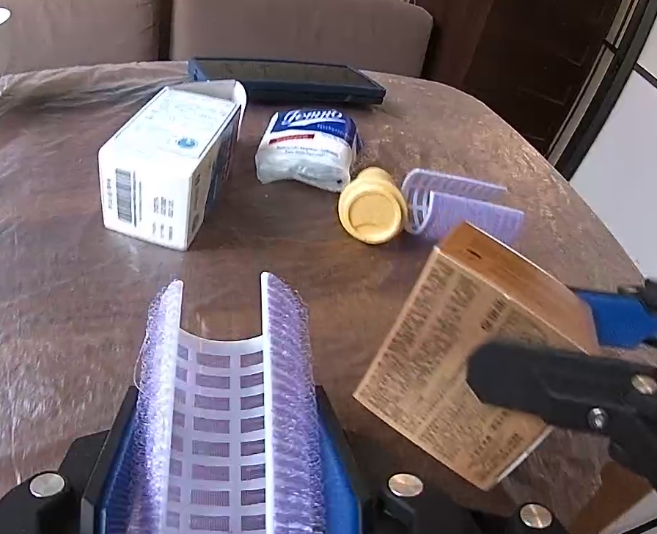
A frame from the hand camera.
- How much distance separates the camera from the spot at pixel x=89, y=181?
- ~22.0 cm
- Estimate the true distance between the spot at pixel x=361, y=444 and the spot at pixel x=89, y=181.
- ~20.6 cm
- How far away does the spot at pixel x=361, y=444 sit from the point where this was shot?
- ~9.4 cm
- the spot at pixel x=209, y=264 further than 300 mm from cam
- no
